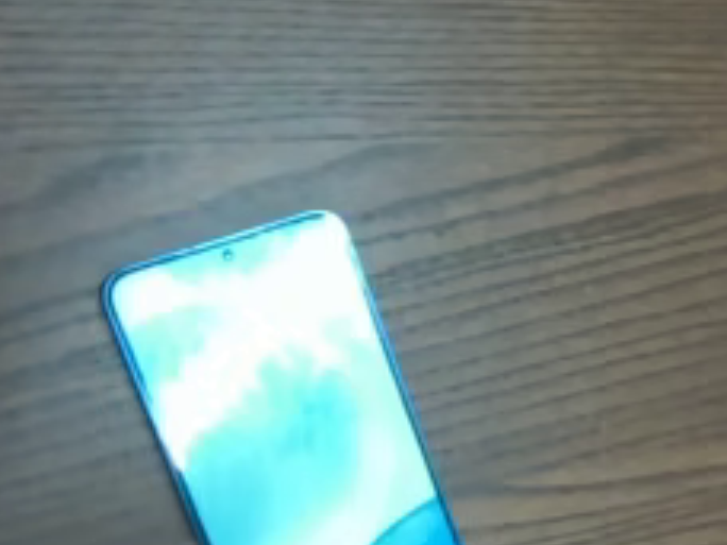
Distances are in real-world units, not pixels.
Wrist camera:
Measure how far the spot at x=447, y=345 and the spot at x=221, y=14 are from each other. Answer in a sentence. Going straight from the spot at x=447, y=345 to the spot at x=221, y=14 covers 5.0 inches.
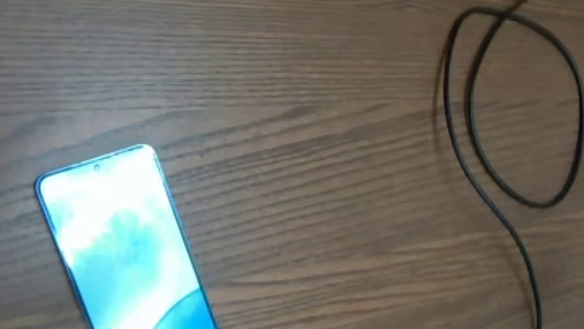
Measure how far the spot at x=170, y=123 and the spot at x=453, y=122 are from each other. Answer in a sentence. Going straight from the spot at x=170, y=123 to the spot at x=453, y=122 covers 10.2 inches.
